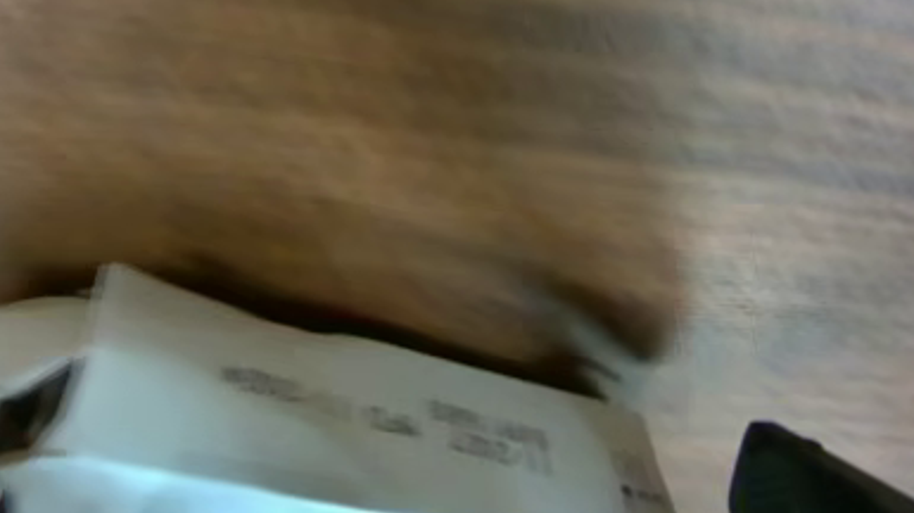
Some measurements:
Q: The gripper needs to line up with the white Hansaplast box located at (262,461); what side-to-side move does that take in millimeters?
A: left by 9
